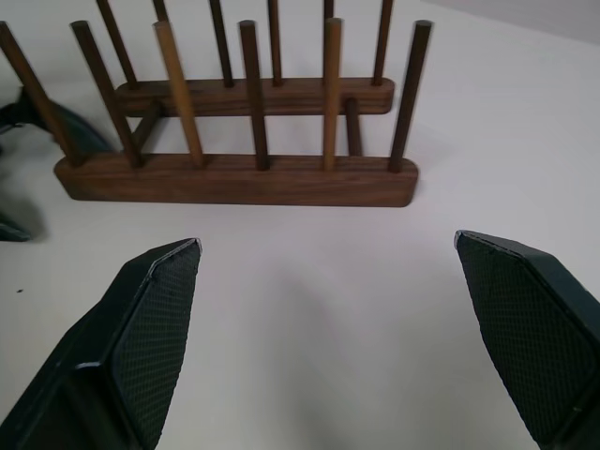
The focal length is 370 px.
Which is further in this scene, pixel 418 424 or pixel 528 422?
pixel 418 424

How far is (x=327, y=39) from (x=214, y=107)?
0.159 metres

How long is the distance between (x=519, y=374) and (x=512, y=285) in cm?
1.8

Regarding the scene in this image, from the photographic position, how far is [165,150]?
0.266 m

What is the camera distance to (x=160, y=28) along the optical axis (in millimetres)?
160

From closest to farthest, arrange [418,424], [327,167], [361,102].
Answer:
1. [418,424]
2. [327,167]
3. [361,102]

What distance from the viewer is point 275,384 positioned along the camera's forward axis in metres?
0.148

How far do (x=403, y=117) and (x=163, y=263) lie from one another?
0.144 metres

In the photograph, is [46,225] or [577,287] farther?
[46,225]

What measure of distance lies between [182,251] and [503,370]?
78 millimetres

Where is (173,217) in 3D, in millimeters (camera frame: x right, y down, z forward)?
(-72, -4, 220)

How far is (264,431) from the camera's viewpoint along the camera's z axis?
0.449 feet

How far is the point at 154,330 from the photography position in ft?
0.231

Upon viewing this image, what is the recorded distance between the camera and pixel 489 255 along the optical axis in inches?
3.37

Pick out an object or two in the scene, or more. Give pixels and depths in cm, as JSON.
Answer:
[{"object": "rack", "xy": [234, 178], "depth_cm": 21.1}]

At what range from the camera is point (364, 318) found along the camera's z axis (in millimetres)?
165

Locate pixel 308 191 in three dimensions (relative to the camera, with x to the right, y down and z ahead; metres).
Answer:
(0.008, -0.019, 0.212)

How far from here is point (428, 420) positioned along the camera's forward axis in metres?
0.128
